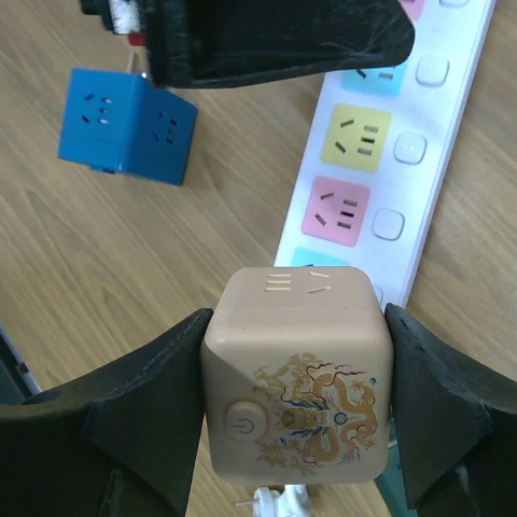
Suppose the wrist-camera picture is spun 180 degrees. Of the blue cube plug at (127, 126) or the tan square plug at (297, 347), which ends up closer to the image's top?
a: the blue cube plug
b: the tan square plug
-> b: the tan square plug
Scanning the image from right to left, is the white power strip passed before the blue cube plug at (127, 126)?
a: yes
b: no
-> a: yes
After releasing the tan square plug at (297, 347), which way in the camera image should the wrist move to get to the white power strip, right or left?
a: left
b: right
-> b: right
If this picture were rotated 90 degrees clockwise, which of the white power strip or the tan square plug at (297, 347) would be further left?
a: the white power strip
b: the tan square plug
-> b: the tan square plug
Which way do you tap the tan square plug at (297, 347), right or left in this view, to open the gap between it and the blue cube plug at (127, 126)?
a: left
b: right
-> b: right
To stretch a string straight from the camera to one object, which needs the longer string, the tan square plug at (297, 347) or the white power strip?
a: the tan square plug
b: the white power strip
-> b: the white power strip
